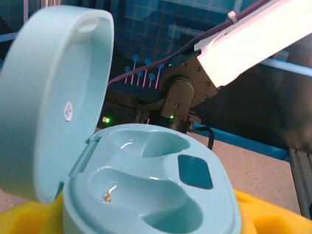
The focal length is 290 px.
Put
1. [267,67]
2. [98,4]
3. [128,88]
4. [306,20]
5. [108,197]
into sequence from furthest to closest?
[98,4]
[267,67]
[128,88]
[306,20]
[108,197]

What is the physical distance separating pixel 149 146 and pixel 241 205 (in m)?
0.034

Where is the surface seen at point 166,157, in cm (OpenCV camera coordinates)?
(0.3, 1.1, 7.8)

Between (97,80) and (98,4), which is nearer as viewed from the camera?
(97,80)

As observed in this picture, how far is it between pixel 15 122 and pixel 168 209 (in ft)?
0.121

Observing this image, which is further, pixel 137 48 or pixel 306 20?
pixel 137 48

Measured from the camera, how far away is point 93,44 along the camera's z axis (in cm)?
8.4

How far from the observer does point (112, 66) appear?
2.700 ft

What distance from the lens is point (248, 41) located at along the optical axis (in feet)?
1.069

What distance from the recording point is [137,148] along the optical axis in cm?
9.2

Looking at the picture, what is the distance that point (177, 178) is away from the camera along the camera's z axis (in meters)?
0.068

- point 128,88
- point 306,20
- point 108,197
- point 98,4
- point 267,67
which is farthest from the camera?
point 98,4

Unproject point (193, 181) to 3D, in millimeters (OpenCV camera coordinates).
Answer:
(9, 15, 71)

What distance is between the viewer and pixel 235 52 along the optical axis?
1.092 feet

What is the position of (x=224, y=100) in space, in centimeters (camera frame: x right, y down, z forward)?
(18.1, -4.4, 76.5)

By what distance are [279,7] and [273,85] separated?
43.4 cm

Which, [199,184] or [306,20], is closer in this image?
[199,184]

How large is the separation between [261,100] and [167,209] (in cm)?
72.3

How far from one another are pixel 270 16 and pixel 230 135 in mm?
512

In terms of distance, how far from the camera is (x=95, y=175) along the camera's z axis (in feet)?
0.221

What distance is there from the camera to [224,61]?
337mm

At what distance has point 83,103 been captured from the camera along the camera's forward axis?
3.55 inches

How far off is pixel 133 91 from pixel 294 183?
0.443 meters
